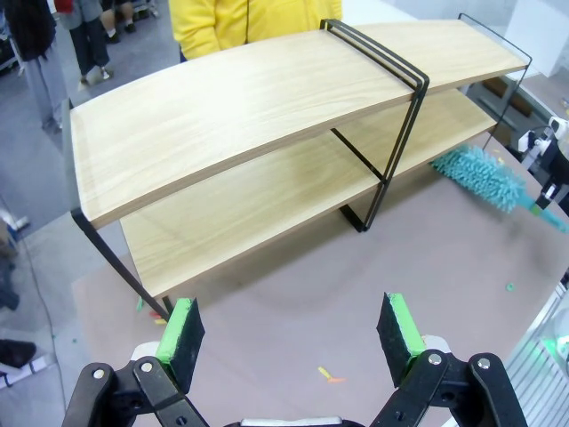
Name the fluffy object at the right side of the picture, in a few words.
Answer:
A teal duster
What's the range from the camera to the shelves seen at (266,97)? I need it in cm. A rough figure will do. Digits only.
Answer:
35
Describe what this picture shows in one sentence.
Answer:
A robot gripper with green-lined fingers faces a two-tier light wood shelf unit with black metal frames on a table, with a fluffy teal duster to the right and people standing in the background.
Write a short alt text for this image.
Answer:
A gripper in front of a wooden two-tier shelf on a table.
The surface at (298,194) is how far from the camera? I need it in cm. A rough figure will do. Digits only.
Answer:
51
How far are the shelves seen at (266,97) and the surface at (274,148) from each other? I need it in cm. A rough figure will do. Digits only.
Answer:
7
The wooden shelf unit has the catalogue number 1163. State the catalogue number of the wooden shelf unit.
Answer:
The wooden shelf unit's catalogue number is 1163.
